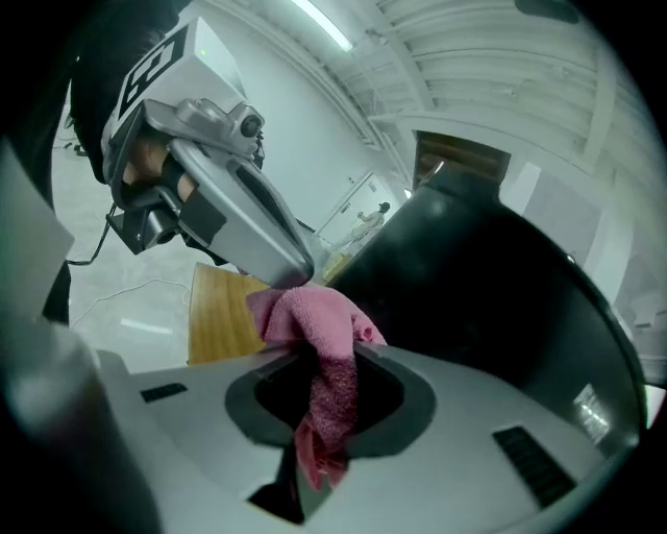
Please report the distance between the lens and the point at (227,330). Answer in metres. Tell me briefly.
I'd estimate 0.34m.
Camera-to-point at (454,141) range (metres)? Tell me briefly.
1.31m or so.
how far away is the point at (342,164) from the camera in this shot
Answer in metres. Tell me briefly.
Somewhere near 2.94m.
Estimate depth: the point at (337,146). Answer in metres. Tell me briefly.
The point at (337,146) sits about 2.64m away.
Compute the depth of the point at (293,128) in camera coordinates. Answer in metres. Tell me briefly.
Maybe 2.14m.
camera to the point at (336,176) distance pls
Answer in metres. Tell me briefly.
It's about 3.09m away.
